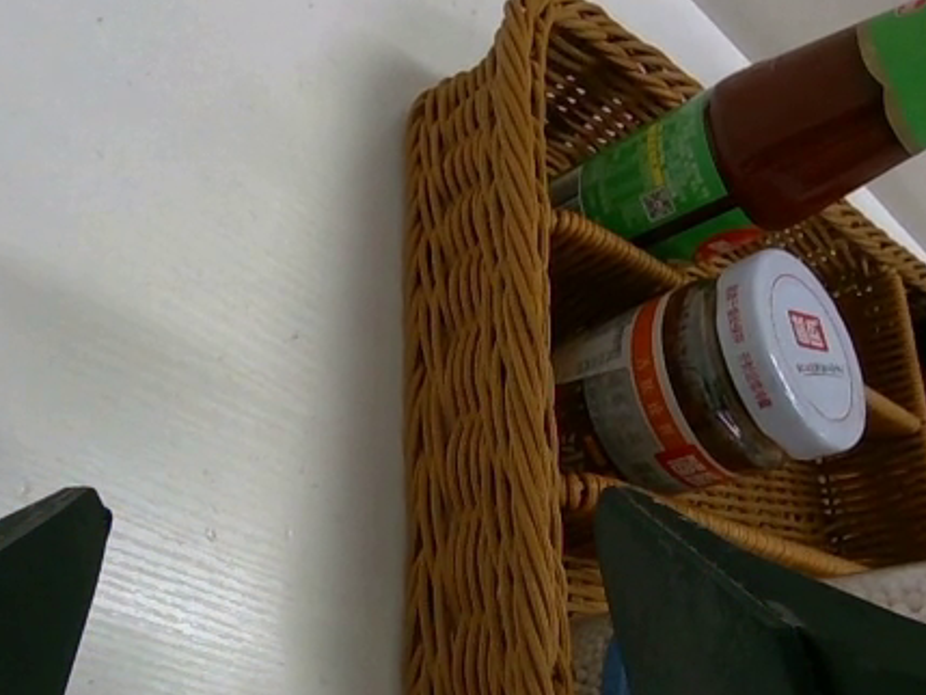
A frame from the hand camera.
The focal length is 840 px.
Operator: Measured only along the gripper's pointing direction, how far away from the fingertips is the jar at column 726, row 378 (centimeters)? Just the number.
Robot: 7.0
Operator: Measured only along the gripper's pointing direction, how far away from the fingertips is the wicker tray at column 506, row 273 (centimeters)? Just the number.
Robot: 10.2
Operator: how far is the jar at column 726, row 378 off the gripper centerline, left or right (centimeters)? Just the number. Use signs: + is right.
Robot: 10.1
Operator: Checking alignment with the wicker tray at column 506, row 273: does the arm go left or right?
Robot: right
